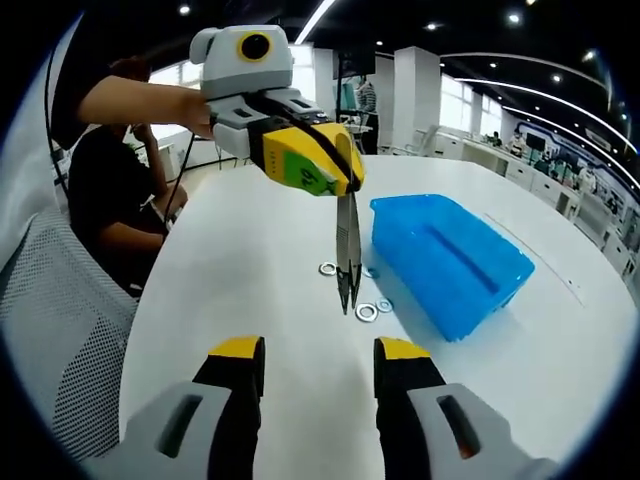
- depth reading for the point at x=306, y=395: 0.11 m.
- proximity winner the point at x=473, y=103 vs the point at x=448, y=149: The point at x=448, y=149.
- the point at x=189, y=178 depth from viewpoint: 2.98 m.
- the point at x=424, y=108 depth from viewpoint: 3.02 m.
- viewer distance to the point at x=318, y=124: 0.11 m.
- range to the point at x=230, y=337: 0.15 m.
